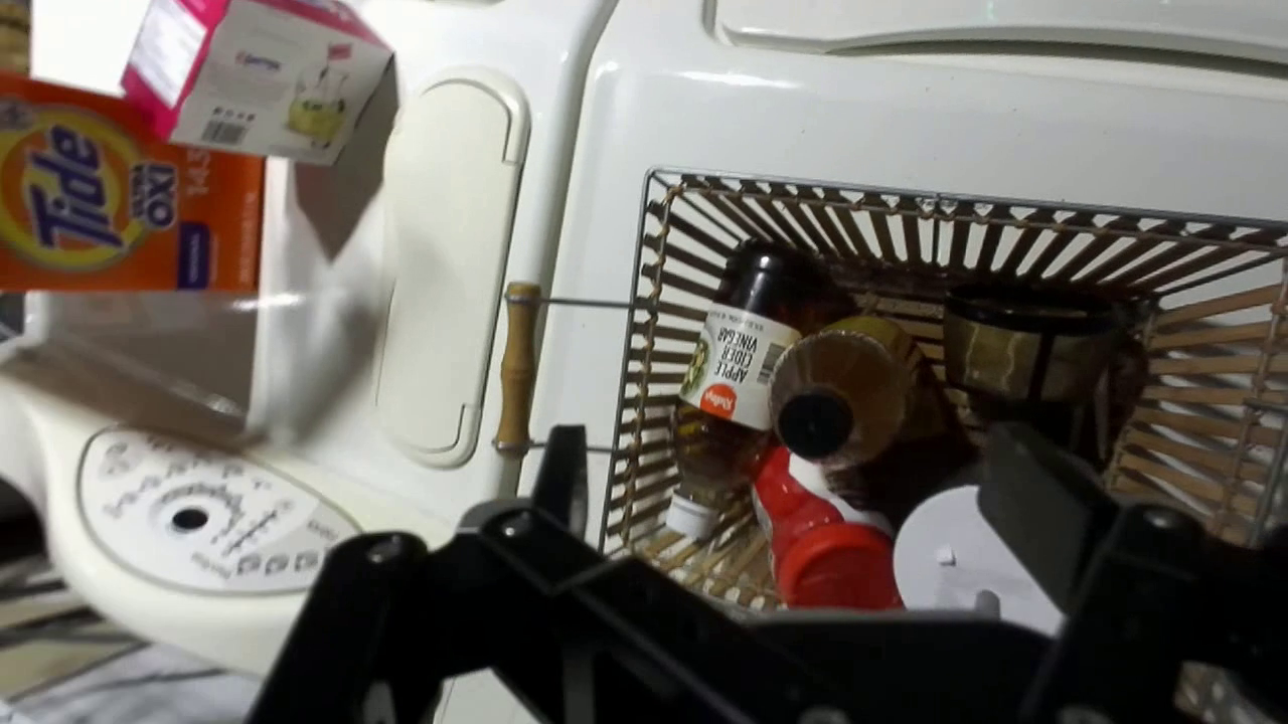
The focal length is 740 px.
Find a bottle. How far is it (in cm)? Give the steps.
Pixel: (776, 300)
Opposite edges: (681, 476), (804, 254)
Apparent span = sqrt((804 - 681)**2 + (476 - 254)**2) = 254 px
Real span ~ 17.0 cm
Distance = focal length * real span / apparent span = 740 * 17.0 / 254 = 49.5 cm
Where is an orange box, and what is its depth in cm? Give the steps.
Pixel: (132, 212)
Opposite edges: (131, 107), (131, 290)
Apparent span = 290 - 107 = 183 px
Real span ~ 16.1 cm
Distance = focal length * real span / apparent span = 740 * 16.1 / 183 = 65.1 cm
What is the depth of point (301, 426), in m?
0.751
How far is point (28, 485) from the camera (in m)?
0.735
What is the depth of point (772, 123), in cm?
50.4
